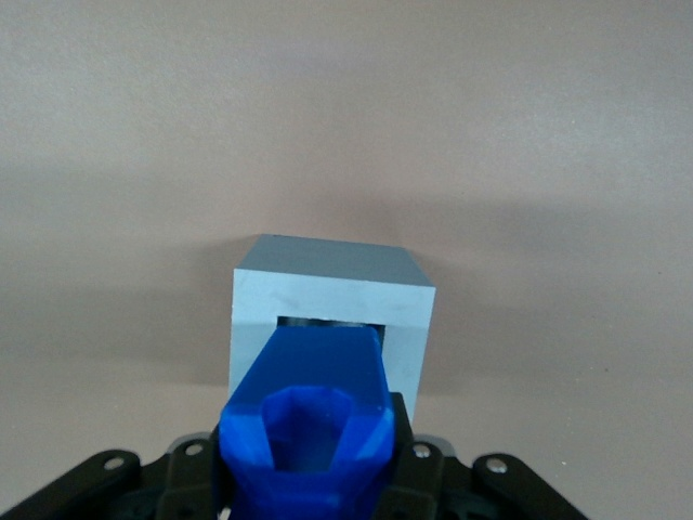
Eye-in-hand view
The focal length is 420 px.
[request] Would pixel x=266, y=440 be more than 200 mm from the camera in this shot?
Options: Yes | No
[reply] No
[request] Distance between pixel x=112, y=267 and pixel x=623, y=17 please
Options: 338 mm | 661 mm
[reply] 338 mm
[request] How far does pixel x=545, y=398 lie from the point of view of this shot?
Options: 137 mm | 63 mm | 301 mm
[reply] 301 mm
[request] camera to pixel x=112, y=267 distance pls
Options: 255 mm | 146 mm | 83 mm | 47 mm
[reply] 255 mm
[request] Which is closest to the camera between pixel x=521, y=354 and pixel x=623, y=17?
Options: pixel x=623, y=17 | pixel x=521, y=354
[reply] pixel x=623, y=17
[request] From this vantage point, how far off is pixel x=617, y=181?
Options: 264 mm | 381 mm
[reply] 264 mm
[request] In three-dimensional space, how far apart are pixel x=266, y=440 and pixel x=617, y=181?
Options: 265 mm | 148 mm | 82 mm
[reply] 265 mm
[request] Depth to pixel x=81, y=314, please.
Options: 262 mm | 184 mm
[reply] 262 mm
